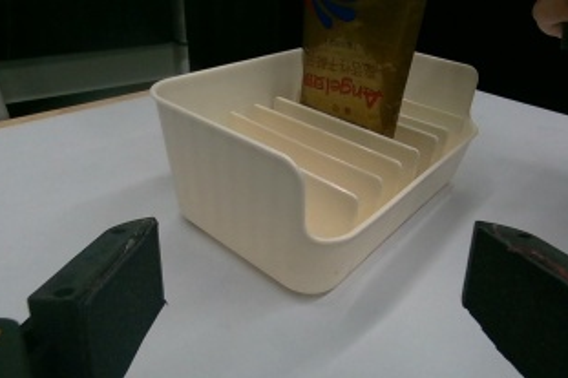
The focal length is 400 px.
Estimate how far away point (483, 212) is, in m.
0.317
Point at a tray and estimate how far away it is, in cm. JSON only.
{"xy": [252, 192], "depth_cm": 20.8}
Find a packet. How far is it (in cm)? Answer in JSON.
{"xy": [360, 55], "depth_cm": 27.9}
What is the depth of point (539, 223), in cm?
31.2
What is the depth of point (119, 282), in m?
0.076
